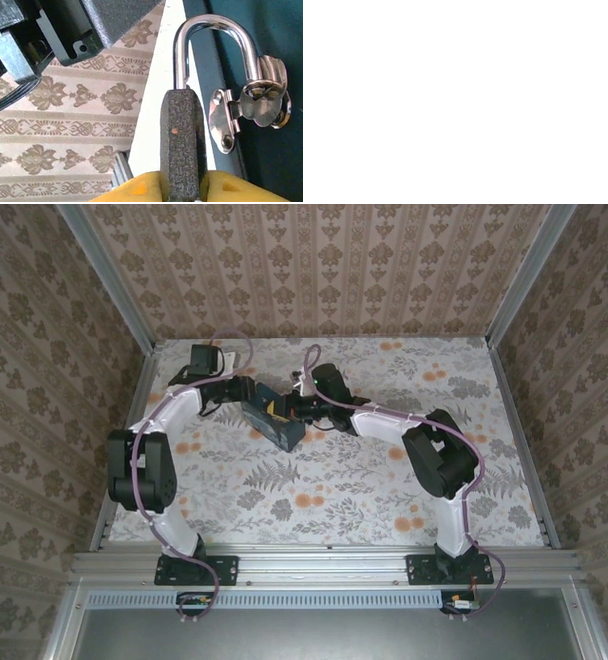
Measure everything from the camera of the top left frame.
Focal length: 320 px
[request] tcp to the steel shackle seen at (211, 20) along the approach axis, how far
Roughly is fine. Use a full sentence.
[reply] The fingertips would draw even with the steel shackle seen at (211, 20) after a forward move of 4 centimetres.
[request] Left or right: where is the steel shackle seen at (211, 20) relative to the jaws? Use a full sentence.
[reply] Horizontally, the steel shackle seen at (211, 20) is offset from the gripper to the right.
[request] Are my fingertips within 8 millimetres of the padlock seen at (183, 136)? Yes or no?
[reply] no
